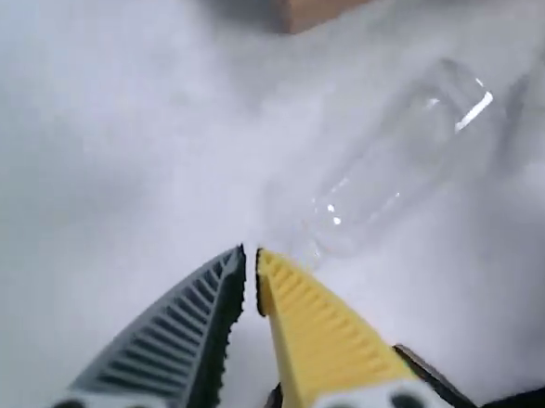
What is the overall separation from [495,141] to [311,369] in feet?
0.577

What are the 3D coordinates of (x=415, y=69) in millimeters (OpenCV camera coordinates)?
(73, -69, 212)

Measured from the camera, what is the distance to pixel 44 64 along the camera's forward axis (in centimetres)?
22.7

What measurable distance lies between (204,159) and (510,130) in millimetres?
158

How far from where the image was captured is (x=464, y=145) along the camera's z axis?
214 mm

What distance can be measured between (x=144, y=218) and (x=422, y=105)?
0.160 m

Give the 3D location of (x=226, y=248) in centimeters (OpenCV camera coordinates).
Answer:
(-2.5, 2.5, 23.0)

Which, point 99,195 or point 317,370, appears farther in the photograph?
point 99,195

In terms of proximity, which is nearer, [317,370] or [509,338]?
[317,370]

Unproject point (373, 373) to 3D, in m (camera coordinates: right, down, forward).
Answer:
(0.021, 0.035, 0.086)

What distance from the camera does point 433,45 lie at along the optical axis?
210 millimetres

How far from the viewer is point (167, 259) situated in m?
0.233

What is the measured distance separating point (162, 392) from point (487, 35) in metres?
0.217

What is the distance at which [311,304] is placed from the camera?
0.110 metres

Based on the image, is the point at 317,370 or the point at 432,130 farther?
the point at 432,130

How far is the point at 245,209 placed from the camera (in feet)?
0.744

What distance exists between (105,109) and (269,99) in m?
0.089

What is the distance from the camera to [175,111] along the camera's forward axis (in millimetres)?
224

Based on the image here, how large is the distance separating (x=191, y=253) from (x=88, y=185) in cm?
6.8

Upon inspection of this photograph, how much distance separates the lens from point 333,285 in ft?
0.745

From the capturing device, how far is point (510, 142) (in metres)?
0.212
